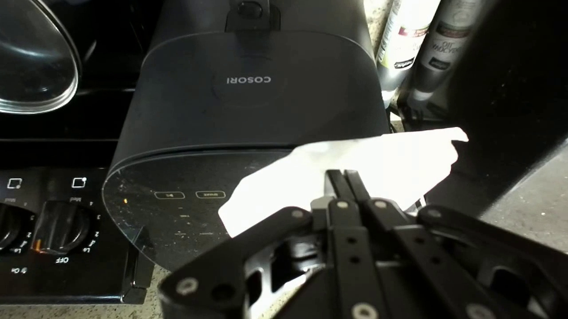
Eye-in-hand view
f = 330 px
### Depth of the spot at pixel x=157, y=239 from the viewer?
about 32 centimetres

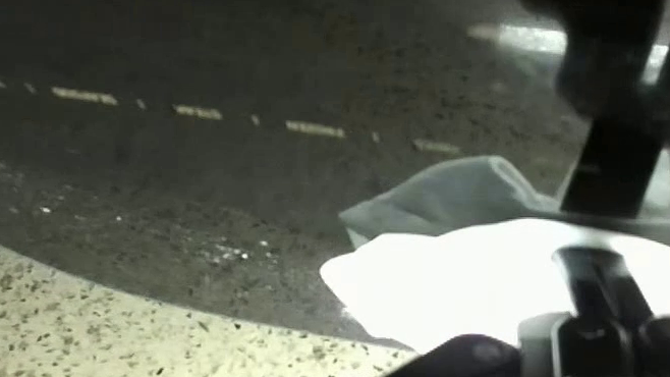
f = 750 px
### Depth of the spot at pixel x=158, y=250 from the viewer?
about 24 centimetres

